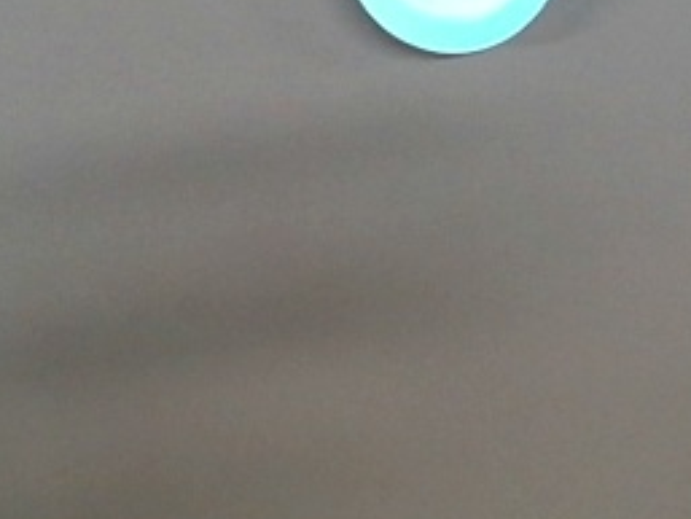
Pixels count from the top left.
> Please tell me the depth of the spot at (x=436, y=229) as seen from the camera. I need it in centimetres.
Its depth is about 64.7 centimetres.
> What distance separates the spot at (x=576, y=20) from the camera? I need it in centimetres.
Its depth is about 59.7 centimetres.
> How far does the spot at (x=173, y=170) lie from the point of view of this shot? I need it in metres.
Depth: 0.653 metres.
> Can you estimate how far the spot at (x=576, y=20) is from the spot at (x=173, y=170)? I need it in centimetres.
It comes to 26.3 centimetres.
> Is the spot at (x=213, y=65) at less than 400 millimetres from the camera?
No
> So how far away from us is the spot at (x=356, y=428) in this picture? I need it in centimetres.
It's 69.5 centimetres away.
